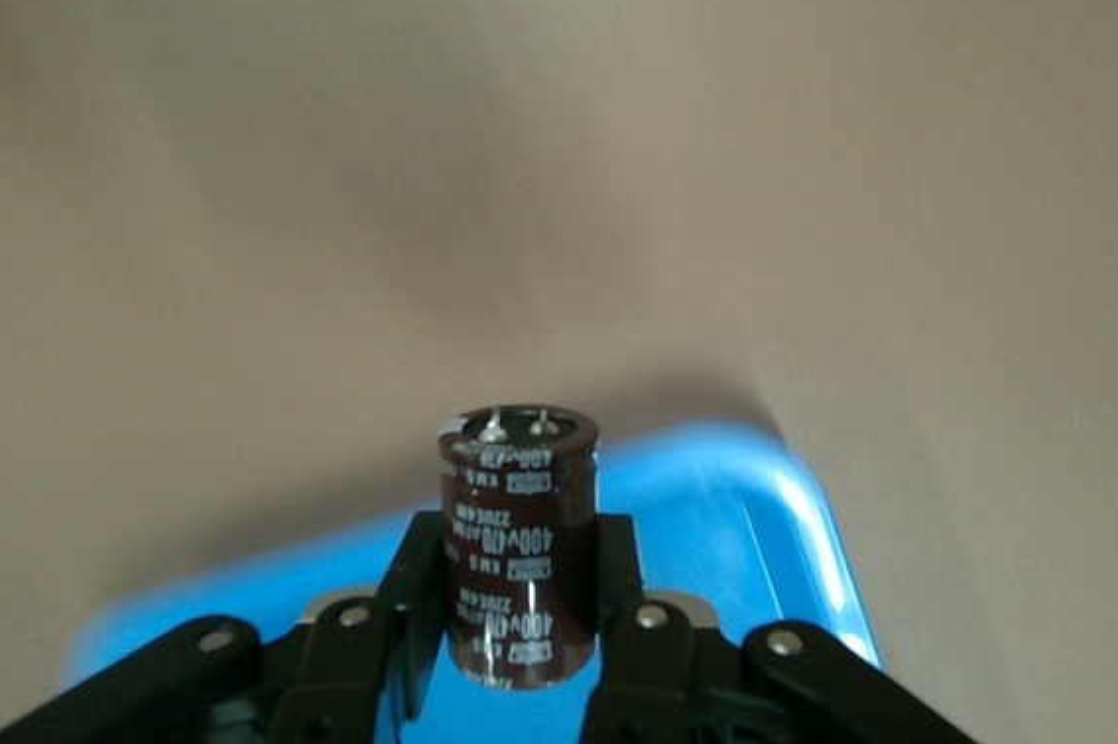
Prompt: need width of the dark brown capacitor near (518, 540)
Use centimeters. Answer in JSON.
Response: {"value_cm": 2.8}

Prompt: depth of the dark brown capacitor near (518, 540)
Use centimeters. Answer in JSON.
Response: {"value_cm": 13.3}

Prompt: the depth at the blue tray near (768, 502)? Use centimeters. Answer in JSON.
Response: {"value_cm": 23.9}

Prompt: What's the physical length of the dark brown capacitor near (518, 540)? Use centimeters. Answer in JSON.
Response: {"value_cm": 5.1}

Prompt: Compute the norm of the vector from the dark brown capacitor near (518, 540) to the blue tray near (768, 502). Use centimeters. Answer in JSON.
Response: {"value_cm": 13.0}

